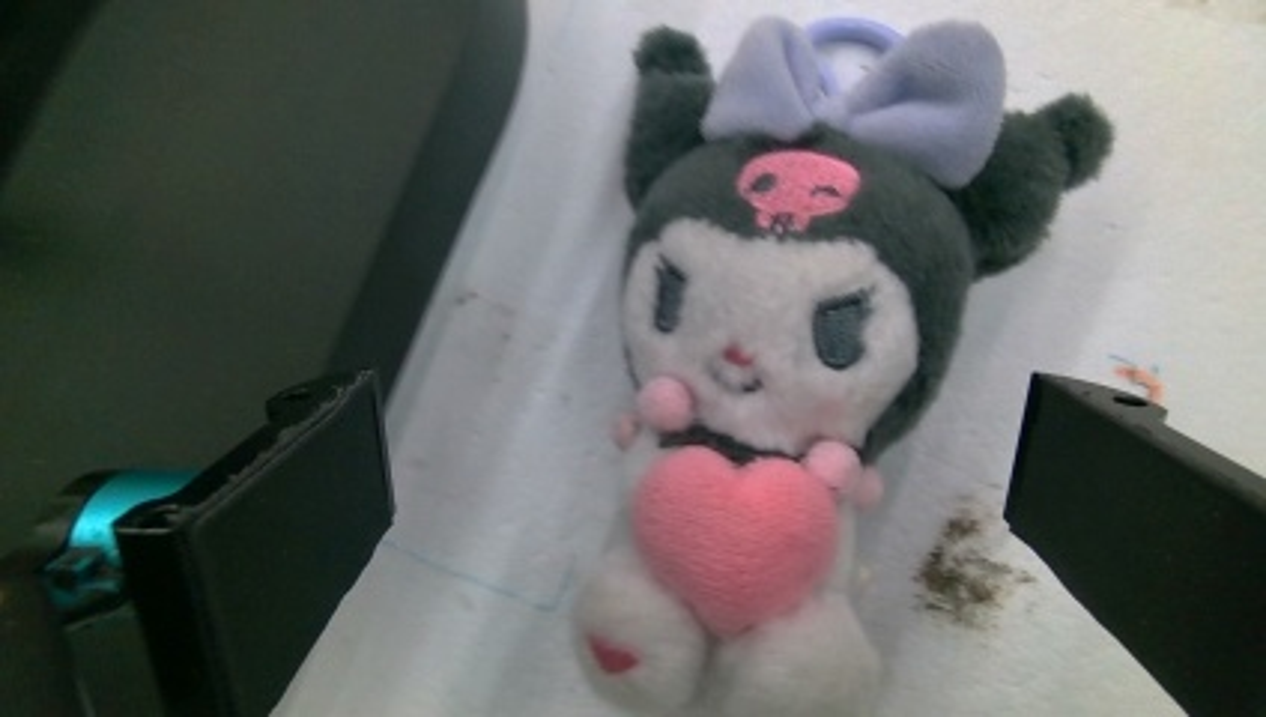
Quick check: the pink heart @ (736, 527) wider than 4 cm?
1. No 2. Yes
1.
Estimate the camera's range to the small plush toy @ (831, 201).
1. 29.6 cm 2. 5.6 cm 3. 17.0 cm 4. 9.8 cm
4.
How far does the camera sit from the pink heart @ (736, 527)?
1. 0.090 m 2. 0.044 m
1.
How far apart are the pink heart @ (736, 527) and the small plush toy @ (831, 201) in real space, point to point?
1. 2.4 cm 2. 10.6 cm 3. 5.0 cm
3.
